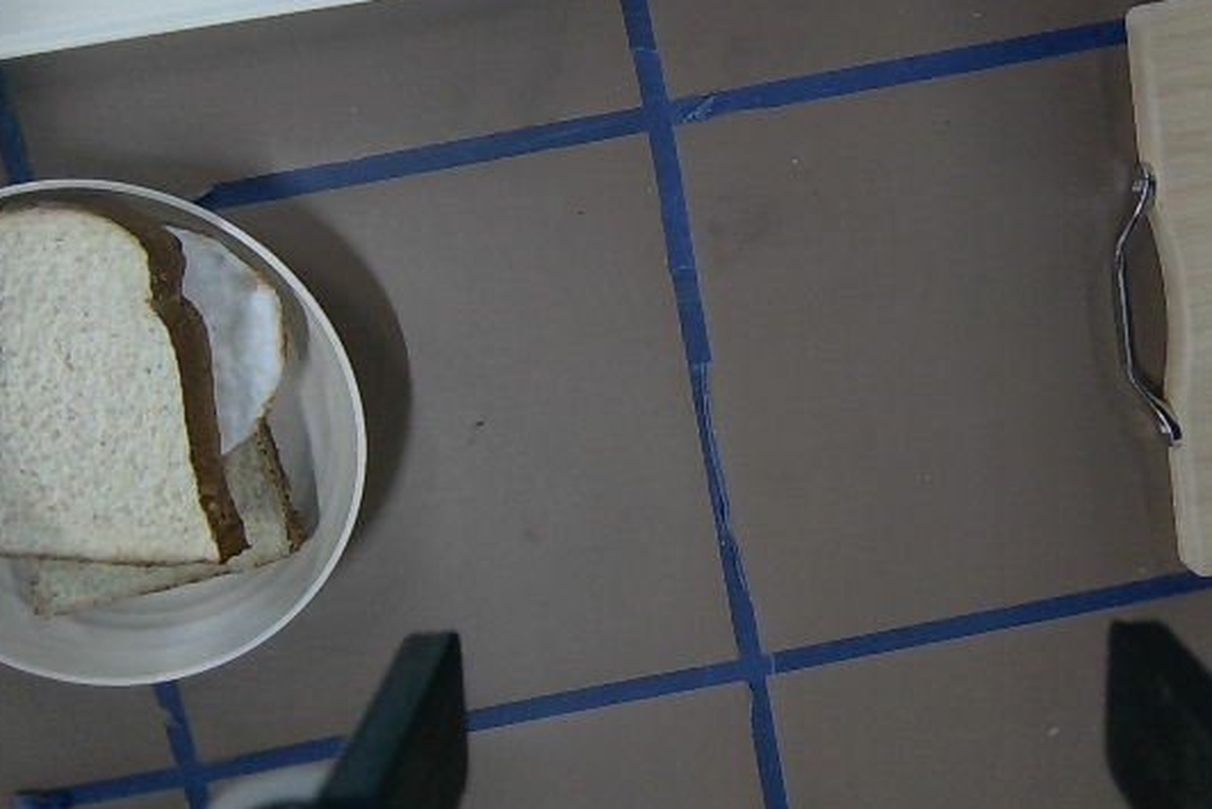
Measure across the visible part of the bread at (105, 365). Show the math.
Real span: about 13.5 cm
Endpoints: (105, 206), (105, 561)
Apparent span = 561 - 206 = 355 px
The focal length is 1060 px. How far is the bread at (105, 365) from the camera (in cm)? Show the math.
Distance = focal length * real span / apparent span = 1060 * 13.5 / 355 = 40.3 cm
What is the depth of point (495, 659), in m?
0.45
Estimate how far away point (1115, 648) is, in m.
0.14
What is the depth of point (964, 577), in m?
0.46
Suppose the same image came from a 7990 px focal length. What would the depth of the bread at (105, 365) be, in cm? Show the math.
Distance = focal length * real span / apparent span = 7990 * 13.5 / 355 = 303.8 cm
